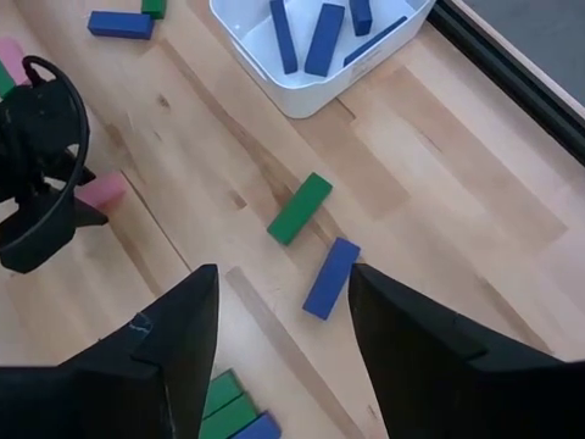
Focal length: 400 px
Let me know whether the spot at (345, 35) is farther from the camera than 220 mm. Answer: Yep
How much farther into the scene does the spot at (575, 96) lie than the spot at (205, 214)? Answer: Roughly 881 mm farther from the camera.
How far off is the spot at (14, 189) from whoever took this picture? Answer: It's roughly 314 mm from the lens.
